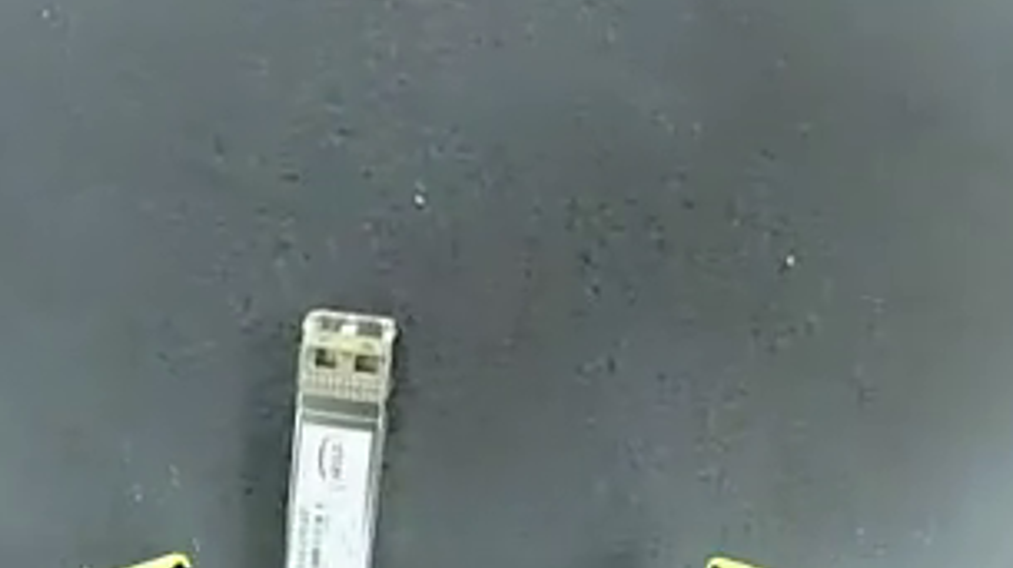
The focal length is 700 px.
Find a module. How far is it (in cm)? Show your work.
Location: (337, 529)
Opposite edges: (289, 476), (379, 485)
Apparent size = √((379 − 289)² + (485 − 476)²) = 90 px
Physical size ≈ 1.4 cm
Distance from the camera = focal length × physical size ÷ apparent size = 700 × 1.4 ÷ 90 = 10.9 cm
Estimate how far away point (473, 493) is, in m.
0.11
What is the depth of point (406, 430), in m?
0.11
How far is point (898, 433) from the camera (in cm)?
11.6
